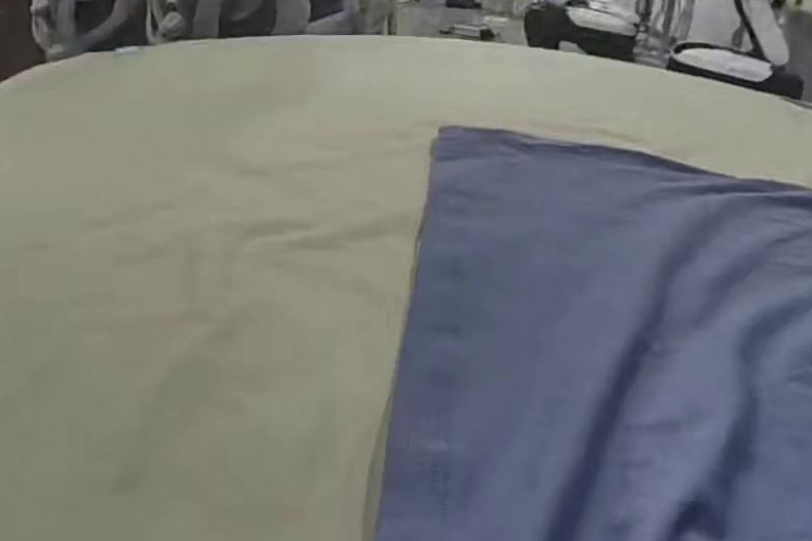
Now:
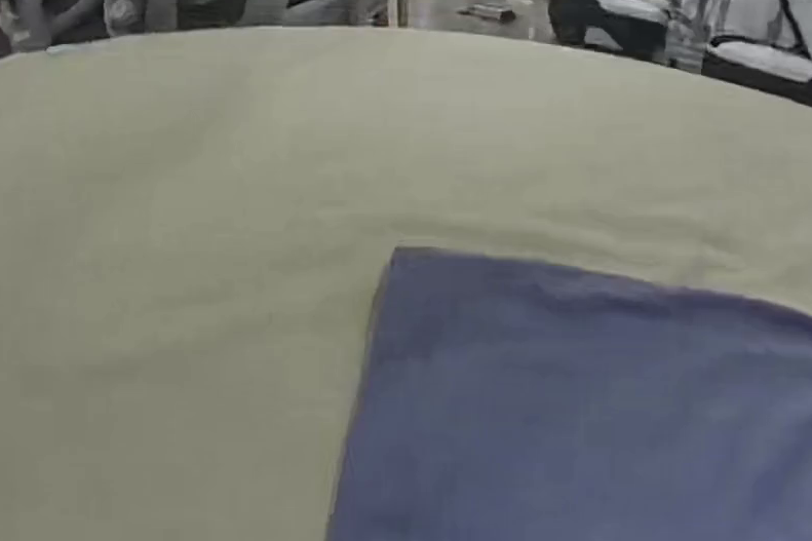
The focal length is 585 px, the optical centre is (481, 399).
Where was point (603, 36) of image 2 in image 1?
[575, 49]
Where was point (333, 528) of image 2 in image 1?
[437, 203]
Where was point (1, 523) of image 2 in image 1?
[262, 209]
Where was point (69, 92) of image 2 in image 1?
[168, 72]
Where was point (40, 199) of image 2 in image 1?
[200, 118]
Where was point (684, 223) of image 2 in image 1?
[609, 131]
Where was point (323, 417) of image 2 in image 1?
[424, 179]
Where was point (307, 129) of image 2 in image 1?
[370, 89]
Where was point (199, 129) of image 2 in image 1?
[295, 89]
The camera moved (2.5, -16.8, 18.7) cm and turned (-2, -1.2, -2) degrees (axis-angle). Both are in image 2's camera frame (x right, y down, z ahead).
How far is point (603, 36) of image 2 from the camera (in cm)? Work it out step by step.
In image 1: (575, 49)
Lens distortion: too large to triangulate
Estimated depth ≈ 290.5 cm
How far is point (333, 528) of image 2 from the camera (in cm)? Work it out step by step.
In image 1: (437, 203)
Lens distortion: small
With the camera's turn undone = (437, 203) rotated by (2, 1.2, 2) degrees = (456, 179)
Parallax in y = 179 - 528 = -349 px
Pixels from centre = 179 - 399 = -220 px
Depth = (focal length · move down - pixels from centre · move ahead) / parallax = (585 · (-16.8) - (-220) · 18.7) / (-349) = (-9828 - (-4114)) / (-349) = -5714 / (-349) = 16.4 cm
